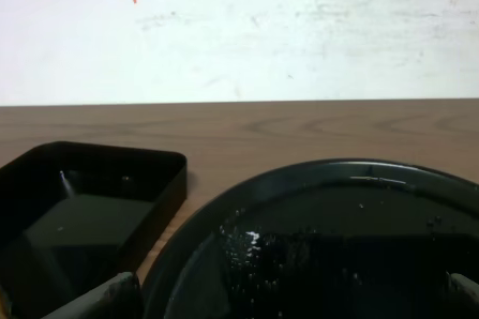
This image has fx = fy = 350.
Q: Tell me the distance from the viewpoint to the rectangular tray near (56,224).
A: 35.2 cm
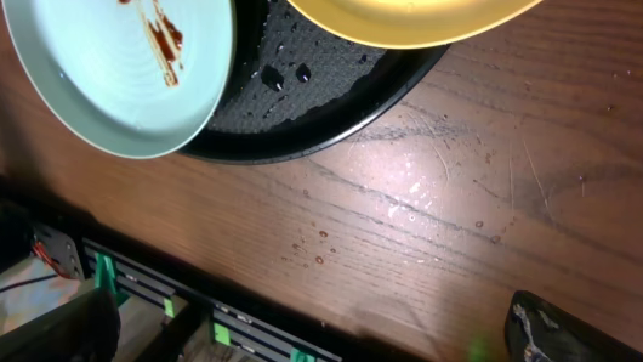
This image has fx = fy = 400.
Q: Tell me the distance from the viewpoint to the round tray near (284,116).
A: 25.7 cm
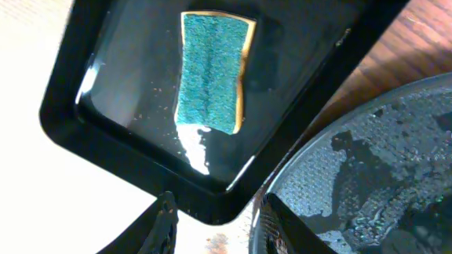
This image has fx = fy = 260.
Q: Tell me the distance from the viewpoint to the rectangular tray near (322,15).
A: 19.3 cm
